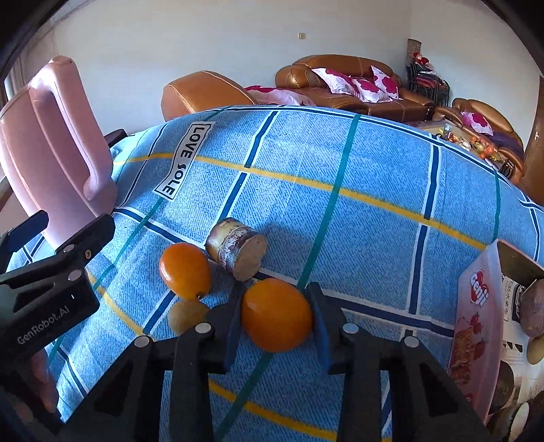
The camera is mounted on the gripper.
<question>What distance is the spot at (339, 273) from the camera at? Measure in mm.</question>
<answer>132 mm</answer>
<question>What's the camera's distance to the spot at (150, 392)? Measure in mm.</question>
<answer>44 mm</answer>
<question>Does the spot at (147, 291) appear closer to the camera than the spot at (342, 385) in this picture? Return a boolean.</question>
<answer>False</answer>
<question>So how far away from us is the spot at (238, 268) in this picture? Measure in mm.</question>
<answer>121 mm</answer>
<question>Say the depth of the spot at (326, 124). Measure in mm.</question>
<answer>165 mm</answer>
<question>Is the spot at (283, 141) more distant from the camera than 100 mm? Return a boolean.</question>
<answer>True</answer>
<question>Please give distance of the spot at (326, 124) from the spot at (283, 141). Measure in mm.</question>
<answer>42 mm</answer>
